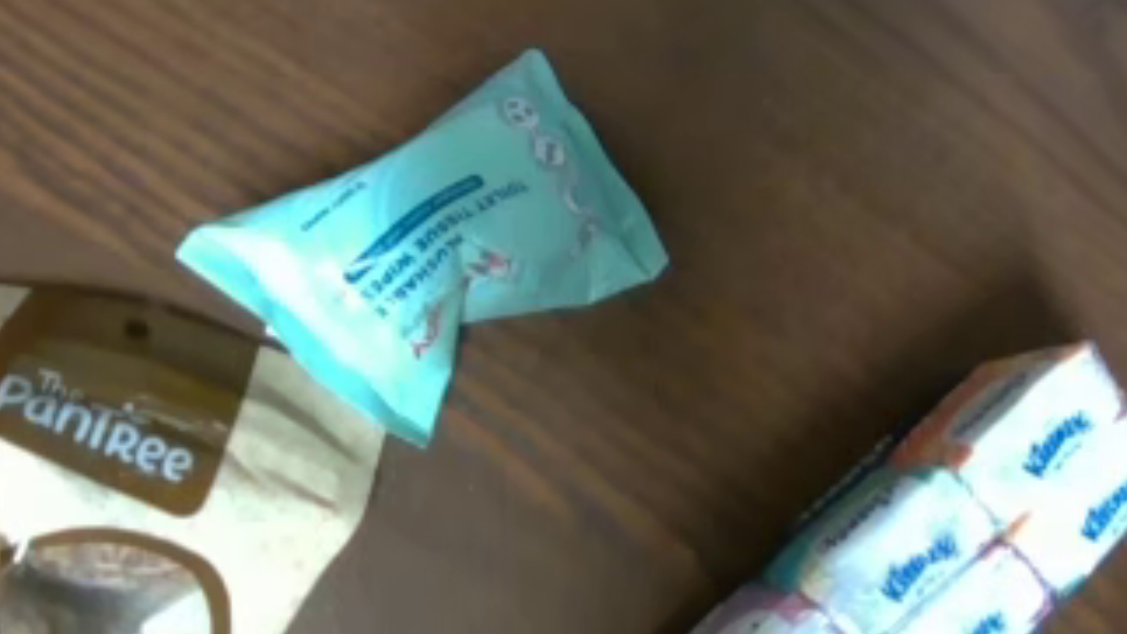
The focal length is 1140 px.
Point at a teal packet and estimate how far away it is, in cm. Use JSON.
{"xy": [481, 229], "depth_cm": 32.4}
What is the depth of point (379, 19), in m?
0.368
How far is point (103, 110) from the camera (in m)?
0.353
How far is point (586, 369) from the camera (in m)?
0.374
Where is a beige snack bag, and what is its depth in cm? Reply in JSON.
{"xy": [124, 460], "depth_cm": 31.0}
